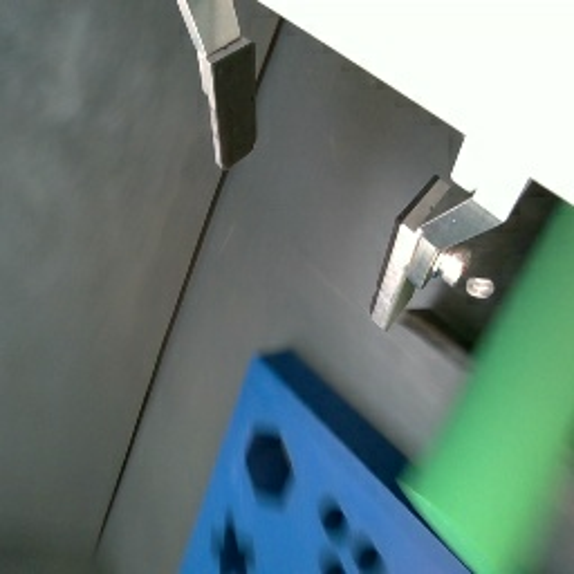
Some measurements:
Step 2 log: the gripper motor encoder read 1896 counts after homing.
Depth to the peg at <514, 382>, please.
14.6 cm.

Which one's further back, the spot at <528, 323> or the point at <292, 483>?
The point at <292, 483>.

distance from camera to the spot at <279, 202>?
31.5 cm.

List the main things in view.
Gripper fingers, blue board with holes, green rod, grey surface

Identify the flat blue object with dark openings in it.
It is a board with holes of different shapes cut into it.

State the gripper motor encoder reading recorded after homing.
The encoder read 1896 counts after homing.

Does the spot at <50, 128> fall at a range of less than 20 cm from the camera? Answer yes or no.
No.

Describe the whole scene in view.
Two gripper fingers with flat pads extend from a white body over a dark grey surface with a thin dark line running across it. A blue board with shaped holes sits at the bottom of the view. A blurry green rod-like object lies at the right, partly overlapping the board.

